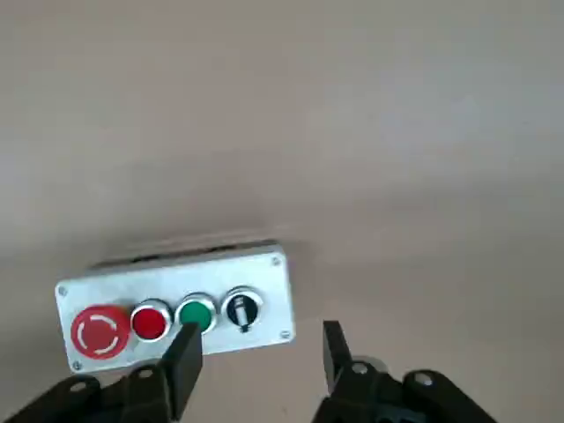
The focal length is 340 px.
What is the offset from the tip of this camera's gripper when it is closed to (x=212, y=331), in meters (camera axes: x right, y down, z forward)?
(-0.044, 0.034, 0.098)

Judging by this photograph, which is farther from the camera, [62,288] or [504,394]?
[504,394]

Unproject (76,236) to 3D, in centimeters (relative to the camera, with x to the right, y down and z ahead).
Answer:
(-19.0, 2.2, 31.2)

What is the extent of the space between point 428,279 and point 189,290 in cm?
23.1

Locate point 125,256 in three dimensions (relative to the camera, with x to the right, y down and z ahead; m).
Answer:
(-0.147, 0.040, 0.316)

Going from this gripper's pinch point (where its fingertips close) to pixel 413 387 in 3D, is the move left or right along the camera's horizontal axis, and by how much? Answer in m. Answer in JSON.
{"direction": "right", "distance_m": 0.046}

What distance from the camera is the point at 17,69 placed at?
296 millimetres

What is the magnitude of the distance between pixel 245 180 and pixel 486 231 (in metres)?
0.24

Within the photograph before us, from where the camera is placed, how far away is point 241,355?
1.083 ft

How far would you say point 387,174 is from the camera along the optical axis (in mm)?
327

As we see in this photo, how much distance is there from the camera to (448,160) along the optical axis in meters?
0.33

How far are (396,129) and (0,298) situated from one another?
0.40 meters

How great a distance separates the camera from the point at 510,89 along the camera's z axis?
326mm

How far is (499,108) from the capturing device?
0.33 meters

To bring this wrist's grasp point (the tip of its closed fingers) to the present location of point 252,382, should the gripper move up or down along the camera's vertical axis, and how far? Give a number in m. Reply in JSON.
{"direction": "down", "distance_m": 0.112}

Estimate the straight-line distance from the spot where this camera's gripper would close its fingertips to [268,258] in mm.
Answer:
101

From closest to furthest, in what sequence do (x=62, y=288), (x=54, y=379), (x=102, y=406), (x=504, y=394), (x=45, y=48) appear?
(x=102, y=406) → (x=62, y=288) → (x=45, y=48) → (x=54, y=379) → (x=504, y=394)

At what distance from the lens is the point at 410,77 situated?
1.047 feet

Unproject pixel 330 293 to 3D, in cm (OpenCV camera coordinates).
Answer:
(4.6, 7.9, 33.2)

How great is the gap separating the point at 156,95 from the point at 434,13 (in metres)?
0.27

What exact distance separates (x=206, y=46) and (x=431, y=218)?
266 millimetres

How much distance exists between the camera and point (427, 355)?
13.55 inches

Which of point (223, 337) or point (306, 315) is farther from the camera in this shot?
point (306, 315)

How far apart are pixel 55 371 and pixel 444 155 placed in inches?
16.69

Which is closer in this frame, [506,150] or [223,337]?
[223,337]

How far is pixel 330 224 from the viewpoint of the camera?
1.073 ft

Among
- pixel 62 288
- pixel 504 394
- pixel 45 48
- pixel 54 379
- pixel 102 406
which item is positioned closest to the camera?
pixel 102 406
